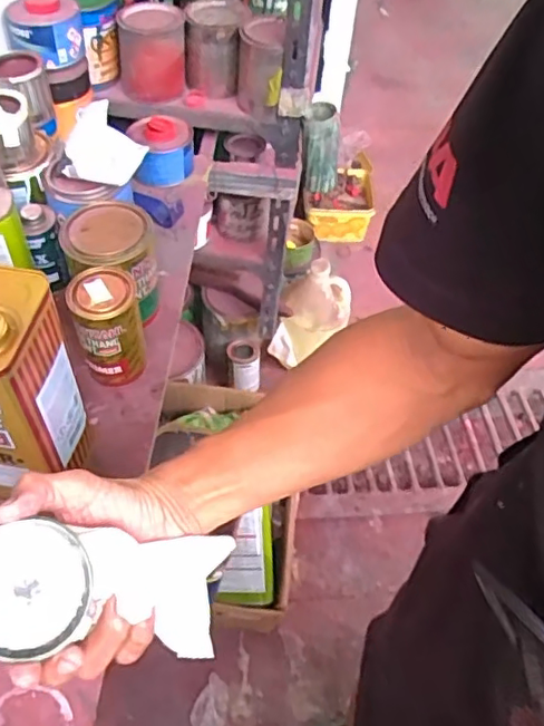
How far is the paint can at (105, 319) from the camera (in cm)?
71.4
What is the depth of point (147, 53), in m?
0.968
